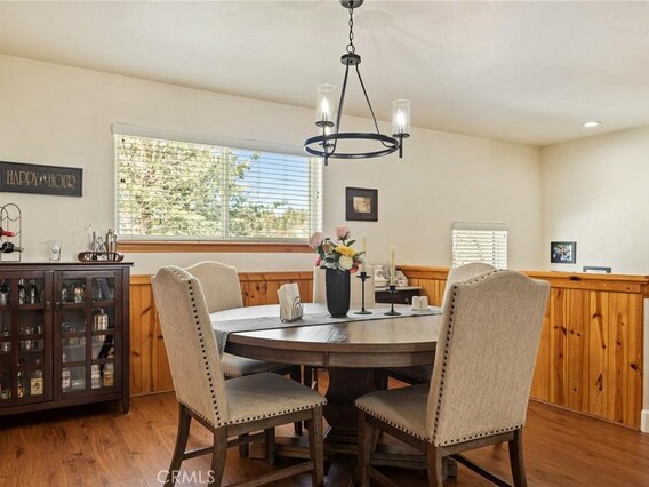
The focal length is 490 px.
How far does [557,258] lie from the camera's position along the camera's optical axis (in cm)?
589

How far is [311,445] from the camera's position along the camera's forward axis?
2044 mm

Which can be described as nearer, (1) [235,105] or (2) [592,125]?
(1) [235,105]

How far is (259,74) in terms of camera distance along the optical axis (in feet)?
11.9

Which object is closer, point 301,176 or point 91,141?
point 91,141

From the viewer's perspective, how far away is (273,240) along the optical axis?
14.1ft

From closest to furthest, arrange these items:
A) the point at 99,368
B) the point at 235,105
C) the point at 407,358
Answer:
the point at 407,358, the point at 99,368, the point at 235,105

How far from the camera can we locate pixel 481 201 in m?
5.63

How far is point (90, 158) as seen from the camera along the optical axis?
357 centimetres

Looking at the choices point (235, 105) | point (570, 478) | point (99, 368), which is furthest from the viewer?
point (235, 105)

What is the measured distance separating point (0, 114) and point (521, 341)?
11.4ft

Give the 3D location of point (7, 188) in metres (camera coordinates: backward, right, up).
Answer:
(-3.28, -2.12, 0.37)

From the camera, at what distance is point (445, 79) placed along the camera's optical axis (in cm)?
369

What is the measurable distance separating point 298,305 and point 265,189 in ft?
6.49

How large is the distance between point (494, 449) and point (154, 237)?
278 cm

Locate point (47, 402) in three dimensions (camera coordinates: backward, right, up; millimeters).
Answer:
(-3068, -1737, -999)

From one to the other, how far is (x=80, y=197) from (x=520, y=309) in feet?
10.2

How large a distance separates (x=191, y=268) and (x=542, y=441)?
7.68 feet

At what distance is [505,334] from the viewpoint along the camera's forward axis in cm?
172

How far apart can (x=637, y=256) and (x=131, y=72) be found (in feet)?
16.8

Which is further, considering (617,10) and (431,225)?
(431,225)

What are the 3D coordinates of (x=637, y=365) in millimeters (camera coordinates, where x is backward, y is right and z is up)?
(-2917, 1890, -736)

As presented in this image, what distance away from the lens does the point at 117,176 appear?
3661 mm
